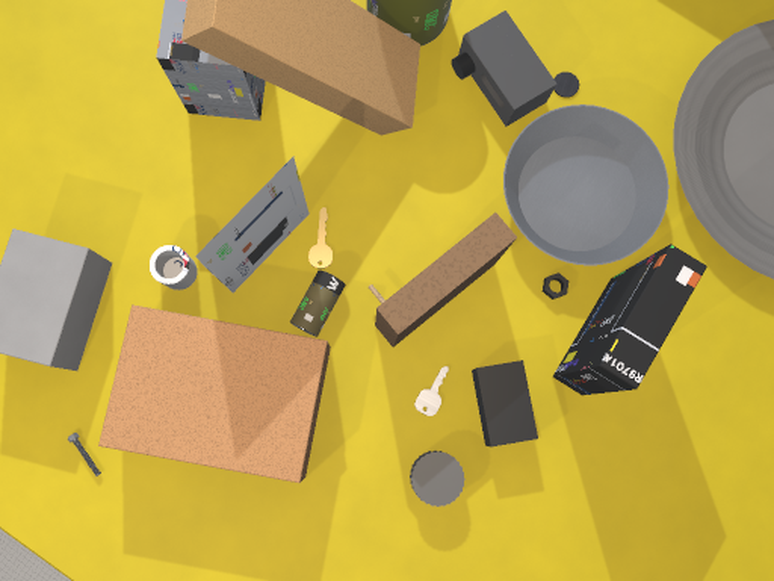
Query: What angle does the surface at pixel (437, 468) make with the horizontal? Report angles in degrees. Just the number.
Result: 0
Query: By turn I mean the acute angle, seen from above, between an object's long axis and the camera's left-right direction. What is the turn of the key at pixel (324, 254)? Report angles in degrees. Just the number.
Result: 86
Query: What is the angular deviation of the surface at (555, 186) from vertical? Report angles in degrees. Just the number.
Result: 90
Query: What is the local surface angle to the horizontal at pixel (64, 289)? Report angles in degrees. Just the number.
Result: 1
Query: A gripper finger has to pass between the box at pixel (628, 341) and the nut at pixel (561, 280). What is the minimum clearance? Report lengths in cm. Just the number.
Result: 2.6
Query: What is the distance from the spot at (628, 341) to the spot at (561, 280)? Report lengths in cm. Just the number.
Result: 14.4
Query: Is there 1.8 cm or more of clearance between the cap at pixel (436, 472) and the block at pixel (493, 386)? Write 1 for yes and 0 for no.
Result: 1
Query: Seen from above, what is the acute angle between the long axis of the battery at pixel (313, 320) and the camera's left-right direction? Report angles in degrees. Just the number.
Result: 62
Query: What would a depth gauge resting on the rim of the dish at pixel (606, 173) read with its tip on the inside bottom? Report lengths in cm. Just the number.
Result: 2.8
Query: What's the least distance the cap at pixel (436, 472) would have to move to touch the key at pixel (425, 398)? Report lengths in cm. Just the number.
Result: 2.8
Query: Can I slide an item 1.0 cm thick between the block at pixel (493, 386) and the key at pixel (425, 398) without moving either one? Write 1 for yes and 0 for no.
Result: 1
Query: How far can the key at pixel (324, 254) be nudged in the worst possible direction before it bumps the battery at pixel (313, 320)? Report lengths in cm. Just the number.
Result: 0.6
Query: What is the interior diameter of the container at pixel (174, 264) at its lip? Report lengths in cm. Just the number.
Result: 2.3
